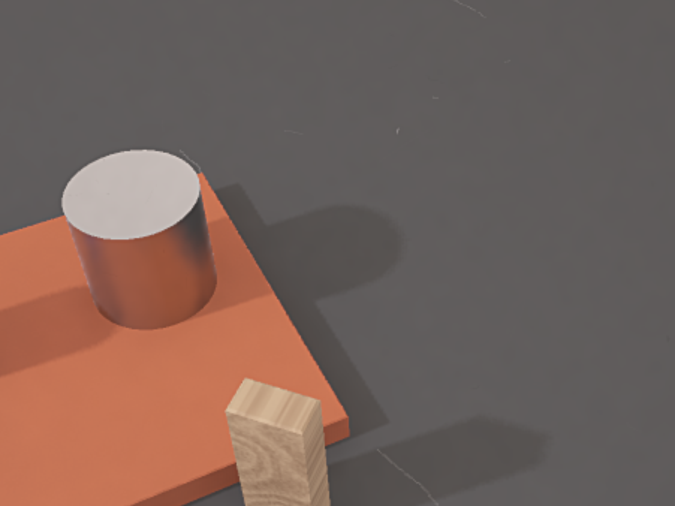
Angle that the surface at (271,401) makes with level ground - 0 degrees
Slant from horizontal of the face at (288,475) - 90 degrees
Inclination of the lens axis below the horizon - 44 degrees
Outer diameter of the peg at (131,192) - 0.05m
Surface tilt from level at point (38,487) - 0 degrees
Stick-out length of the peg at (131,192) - 0.04m
